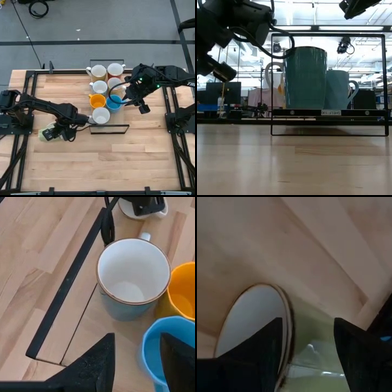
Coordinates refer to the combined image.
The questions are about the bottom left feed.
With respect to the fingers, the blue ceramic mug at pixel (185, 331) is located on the right.
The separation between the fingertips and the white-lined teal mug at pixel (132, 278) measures 18.8 centimetres.
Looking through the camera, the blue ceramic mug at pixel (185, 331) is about 27.1 centimetres away.
